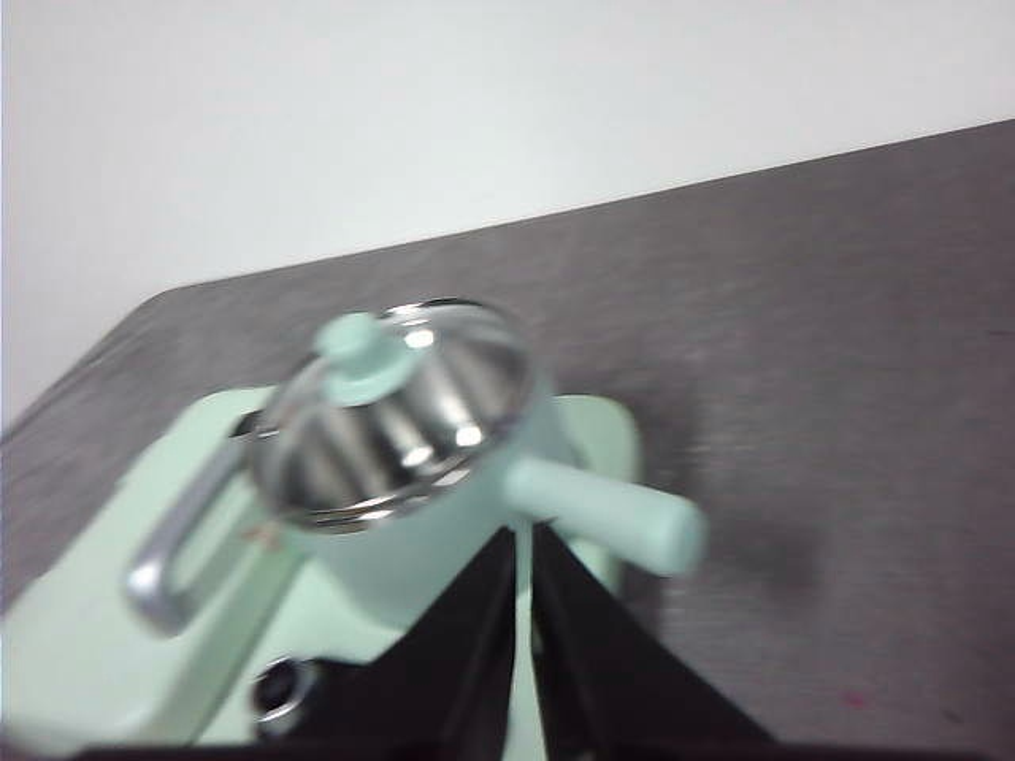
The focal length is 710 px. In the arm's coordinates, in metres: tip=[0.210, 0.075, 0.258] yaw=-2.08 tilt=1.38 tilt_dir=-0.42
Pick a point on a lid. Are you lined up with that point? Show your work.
Lid: at (398, 405)
Spot straight below the gripper: below the picture
Offset right in the picture ≈ -0.093 m
Offset up in the picture ≈ 0.187 m
Picture right, in the arm's axes = (cos(yaw), sin(yaw)) = (cos(-2.08), sin(-2.08)) = (-0.487, -0.873)
Picture up, in the arm's axes = (-sin(yaw), cos(yaw)) = (0.873, -0.487)
Move = offset right × picture right + offset up × picture up = -0.093 × (-0.487, -0.873) + 0.187 × (0.873, -0.487) = (0.209, -0.010) m
Target = tip + move = (0.210, 0.075) + (0.209, -0.010) = (0.419, 0.065) m
Distance to move = √(0.209² + (-0.010)²) = 0.209 m
Lined up (within 0.02 m)? 0.209 ≥ 0.02, so no
